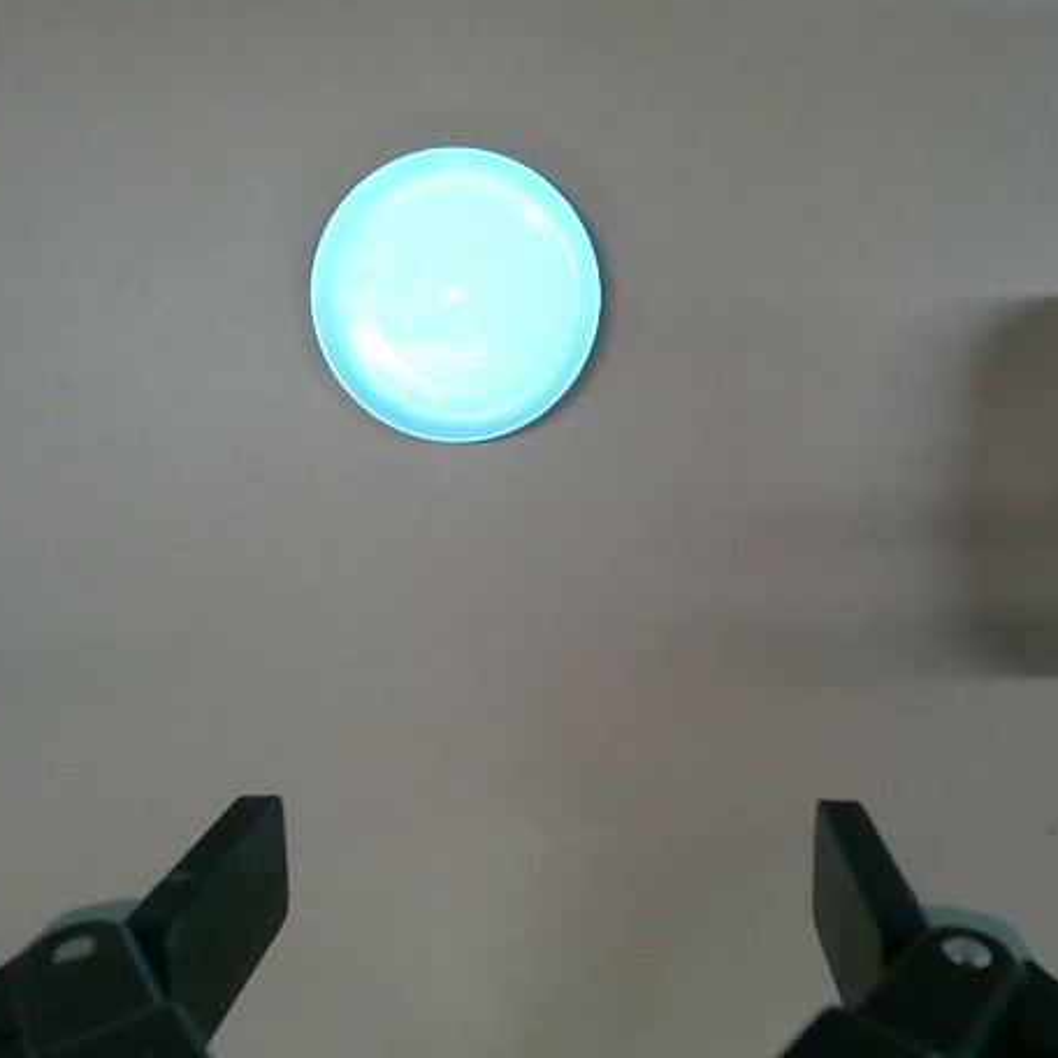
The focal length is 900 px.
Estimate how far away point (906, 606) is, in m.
0.612
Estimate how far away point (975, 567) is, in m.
0.609
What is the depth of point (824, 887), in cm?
14.1
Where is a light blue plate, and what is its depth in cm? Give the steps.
Pixel: (455, 267)
Edge pixels: (455, 149), (455, 441)
Size in the image = 441 - 149 = 292 px
Real size ≈ 18.6 cm
Distance from the camera = focal length * real size / size in the image = 900 * 18.6 / 292 = 57.3 cm
